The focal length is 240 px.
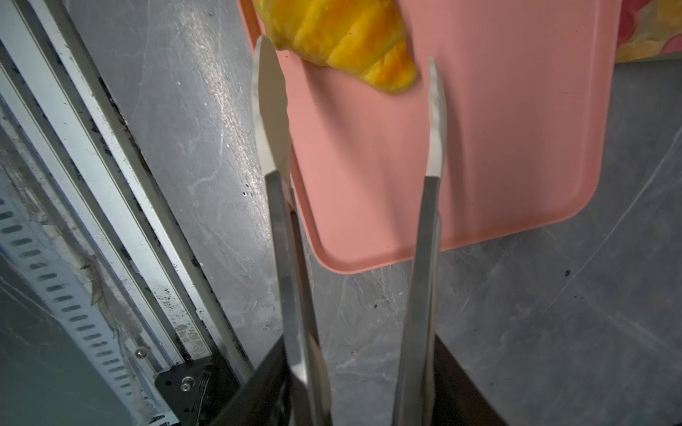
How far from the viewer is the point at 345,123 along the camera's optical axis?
19.6 centimetres

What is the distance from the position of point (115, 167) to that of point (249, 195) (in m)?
0.109

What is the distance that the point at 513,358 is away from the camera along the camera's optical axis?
29.9 cm

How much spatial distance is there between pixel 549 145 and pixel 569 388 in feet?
1.083

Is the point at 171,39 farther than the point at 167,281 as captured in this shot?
No

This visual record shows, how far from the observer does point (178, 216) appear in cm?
21.0

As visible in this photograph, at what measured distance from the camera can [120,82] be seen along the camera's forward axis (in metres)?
0.177

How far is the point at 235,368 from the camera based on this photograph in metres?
0.263

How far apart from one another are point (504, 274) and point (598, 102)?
0.555ft

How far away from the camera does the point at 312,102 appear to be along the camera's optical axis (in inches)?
7.45

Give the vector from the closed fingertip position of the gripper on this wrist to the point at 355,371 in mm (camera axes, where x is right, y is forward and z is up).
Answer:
(-2, 189, -134)

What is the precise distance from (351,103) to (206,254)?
18.4 cm

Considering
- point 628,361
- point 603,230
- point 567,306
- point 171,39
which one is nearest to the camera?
point 171,39

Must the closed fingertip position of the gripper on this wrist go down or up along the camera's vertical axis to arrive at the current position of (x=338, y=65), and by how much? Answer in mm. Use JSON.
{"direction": "up", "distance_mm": 137}

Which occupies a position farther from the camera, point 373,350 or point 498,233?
point 373,350

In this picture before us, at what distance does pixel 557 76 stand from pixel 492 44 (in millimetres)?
64

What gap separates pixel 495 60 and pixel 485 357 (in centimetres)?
30.7

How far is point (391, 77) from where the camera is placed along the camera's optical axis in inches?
6.54

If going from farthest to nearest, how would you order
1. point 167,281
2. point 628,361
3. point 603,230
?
point 628,361
point 603,230
point 167,281

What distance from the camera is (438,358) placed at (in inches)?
3.25

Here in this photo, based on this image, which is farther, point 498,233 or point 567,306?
point 567,306

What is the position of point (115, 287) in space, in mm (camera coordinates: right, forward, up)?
(-221, 218, -70)

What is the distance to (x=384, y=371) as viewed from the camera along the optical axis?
0.287 metres

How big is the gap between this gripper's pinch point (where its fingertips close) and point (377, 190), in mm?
138

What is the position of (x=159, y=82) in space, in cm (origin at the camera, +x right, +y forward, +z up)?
(-14.9, 17.9, 8.6)

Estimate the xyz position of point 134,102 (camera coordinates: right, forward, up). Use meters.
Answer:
(-0.169, 0.181, 0.074)

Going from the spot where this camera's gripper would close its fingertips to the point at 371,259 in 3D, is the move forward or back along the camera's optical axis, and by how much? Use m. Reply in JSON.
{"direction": "forward", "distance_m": 0.138}
